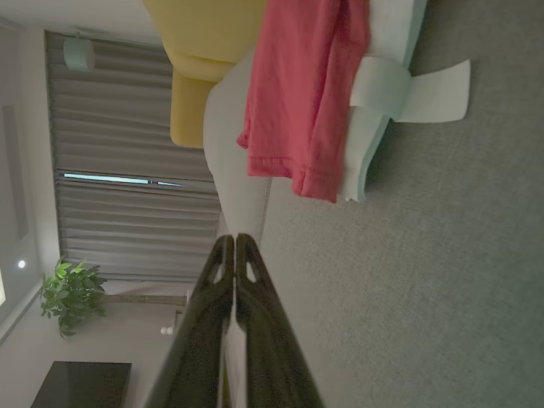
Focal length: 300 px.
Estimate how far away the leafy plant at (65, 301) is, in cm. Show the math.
True size ≈ 77.2 cm
Edge pixels: (48, 318), (97, 271)
Size in pixels = √((97 − 48)² + (318 − 271)²) = 68 px
Distance = focal length × true size ÷ size in pixels = 300 × 77.2 ÷ 68 = 340.6 cm
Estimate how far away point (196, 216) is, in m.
4.035
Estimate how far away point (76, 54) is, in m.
2.747
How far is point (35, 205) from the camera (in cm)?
372.2
